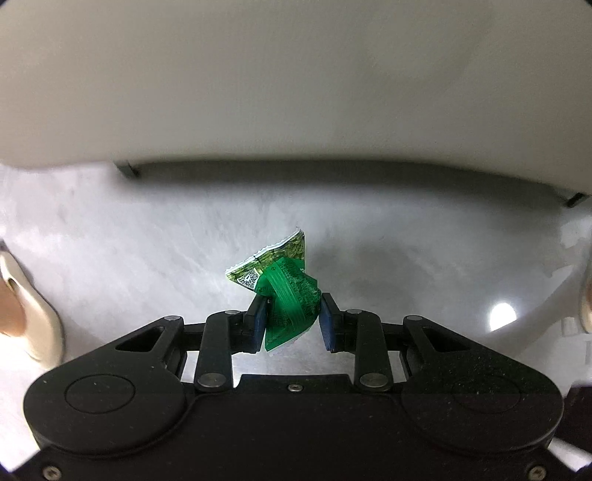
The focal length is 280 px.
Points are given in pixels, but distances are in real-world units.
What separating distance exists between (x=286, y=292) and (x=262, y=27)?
0.128 metres

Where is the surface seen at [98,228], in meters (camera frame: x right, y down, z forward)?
(-0.245, -0.006, 0.281)

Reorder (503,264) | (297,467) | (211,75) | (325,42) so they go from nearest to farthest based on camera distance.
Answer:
(297,467)
(325,42)
(211,75)
(503,264)

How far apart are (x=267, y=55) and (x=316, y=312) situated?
0.132m

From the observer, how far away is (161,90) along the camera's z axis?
13.2 centimetres

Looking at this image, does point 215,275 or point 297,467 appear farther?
point 215,275

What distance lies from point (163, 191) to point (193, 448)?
31.1 cm

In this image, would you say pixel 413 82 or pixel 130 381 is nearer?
pixel 130 381

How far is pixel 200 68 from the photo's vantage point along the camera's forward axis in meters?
0.119

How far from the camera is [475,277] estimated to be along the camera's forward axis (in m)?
0.260

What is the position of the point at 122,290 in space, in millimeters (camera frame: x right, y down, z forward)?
(-197, 65, 268)

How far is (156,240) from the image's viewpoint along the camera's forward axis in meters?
0.288

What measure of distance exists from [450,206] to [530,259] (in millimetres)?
131

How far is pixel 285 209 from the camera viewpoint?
11.74 inches

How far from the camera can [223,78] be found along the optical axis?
0.421 feet

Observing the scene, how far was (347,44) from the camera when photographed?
0.103 meters

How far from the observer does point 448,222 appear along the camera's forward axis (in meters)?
0.275

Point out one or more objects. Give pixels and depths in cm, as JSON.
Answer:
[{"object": "pale floor", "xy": [110, 241], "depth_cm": 28.1}, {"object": "beige sofa", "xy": [296, 81], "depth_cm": 13.2}, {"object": "crumpled green snack packet", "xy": [292, 296], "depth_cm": 13.9}]
